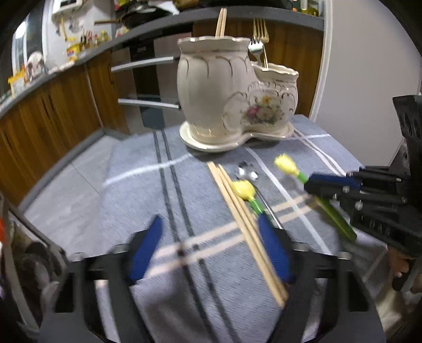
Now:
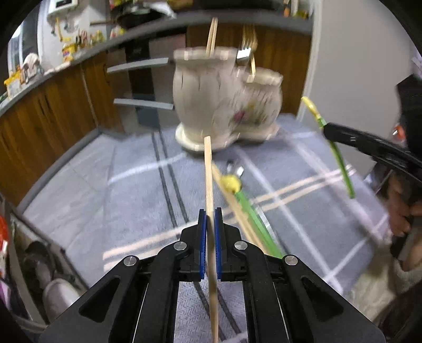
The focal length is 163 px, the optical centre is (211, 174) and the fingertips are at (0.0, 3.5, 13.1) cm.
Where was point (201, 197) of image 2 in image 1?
[208, 205]
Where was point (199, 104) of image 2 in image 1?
[208, 95]
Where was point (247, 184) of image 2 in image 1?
[262, 190]
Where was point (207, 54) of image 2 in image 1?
[217, 37]
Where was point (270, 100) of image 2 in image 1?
[287, 94]
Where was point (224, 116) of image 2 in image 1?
[235, 112]
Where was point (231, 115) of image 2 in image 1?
[243, 110]
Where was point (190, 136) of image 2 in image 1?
[196, 134]
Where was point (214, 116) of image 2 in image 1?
[224, 111]
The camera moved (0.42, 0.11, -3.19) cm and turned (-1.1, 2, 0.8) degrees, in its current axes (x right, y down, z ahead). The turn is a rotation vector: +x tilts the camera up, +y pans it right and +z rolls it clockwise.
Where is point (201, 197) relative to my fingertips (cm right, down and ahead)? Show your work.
Match in image 1: (208, 205)
Lens distortion: small
Corrected for the turn = (208, 205) rotated by (1.1, -2, -0.8) degrees = (203, 202)
Parallax in y = 202 - 197 = 5 px, too small to triangulate
Depth by eye ≈ 19.8 cm
Right of the camera = (x - centre x) × depth / focal length = (201 - 211) × 19.8 / 163 = -1.2 cm
Down from the camera = (y - centre y) × depth / focal length = (197 - 174) × 19.8 / 163 = 2.8 cm
Offset = (right, down, depth) - fingertips = (-1.2, 2.8, 19.8) - (0.0, 3.5, 13.1) = (-1.2, -0.7, 6.7) cm
Is that point where the fingertips would close? no
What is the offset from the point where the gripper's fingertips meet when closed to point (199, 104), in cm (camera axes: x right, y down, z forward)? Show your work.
Match in image 1: (208, 95)
Lens distortion: small
Corrected for the turn = (208, 95) rotated by (1.1, -2, -0.8) degrees = (201, 91)
Parallax in y = 91 - 104 = -13 px
Pixels from centre = 91 - 174 = -83 px
Depth = (focal length × move down - pixels from centre × move ahead) / parallax = (163 × 0.11 - (-83) × (-3.19)) / (-13) = (17.93 - 264.77) / (-13) = -246.84 / (-13) = 19.0 cm
Right of the camera ≈ -1.4 cm
Down from the camera ≈ -8.7 cm
Offset = (right, down, depth) - fingertips = (-1.4, -8.7, 19.0) - (0.0, 3.5, 13.1) = (-1.4, -12.2, 5.9) cm
Is that point where the fingertips would close? no
